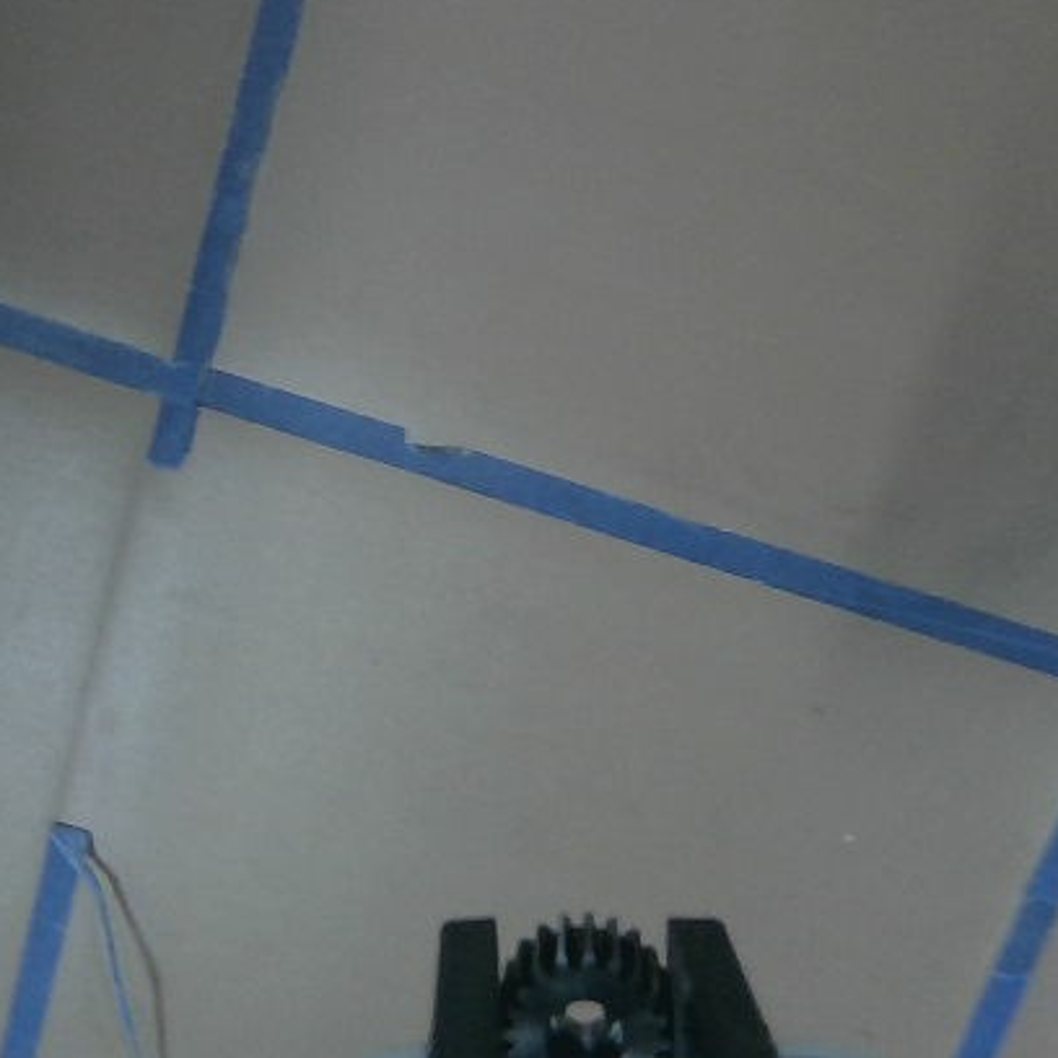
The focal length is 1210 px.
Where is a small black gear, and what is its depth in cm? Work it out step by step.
Position in the image: (587, 1035)
Endpoints: (506, 1013), (667, 1013)
Apparent span = 667 - 506 = 161 px
Real span ≈ 1.8 cm
Distance from the camera = focal length * real span / apparent span = 1210 * 1.8 / 161 = 13.5 cm
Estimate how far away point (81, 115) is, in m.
0.283
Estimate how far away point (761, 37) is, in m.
0.271
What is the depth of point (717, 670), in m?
0.302
